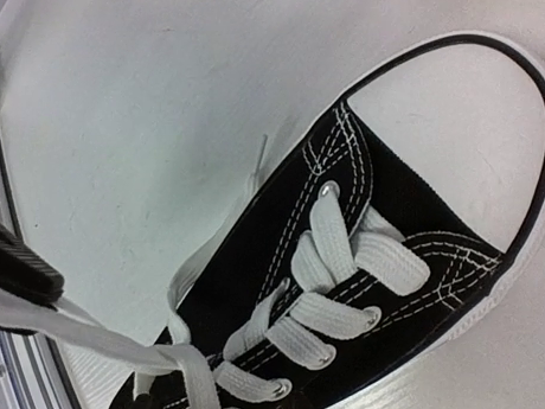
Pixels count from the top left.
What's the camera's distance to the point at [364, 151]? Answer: 11.9 centimeters or so.
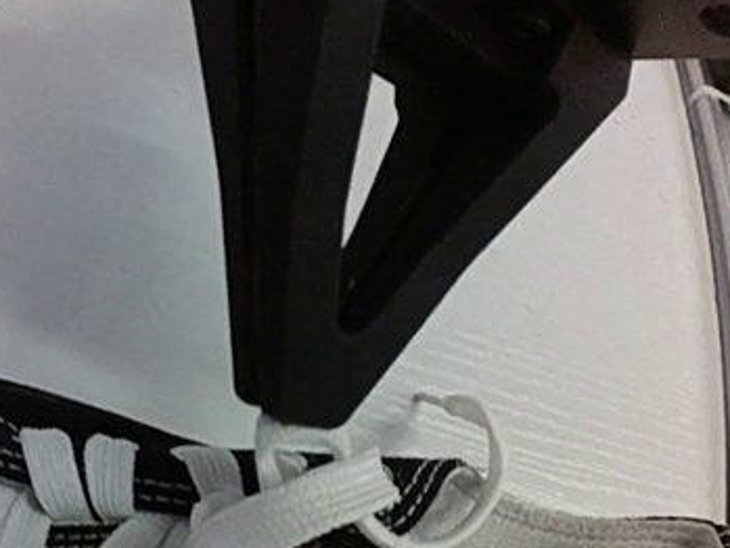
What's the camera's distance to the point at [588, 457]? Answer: 22.6 centimeters or so.
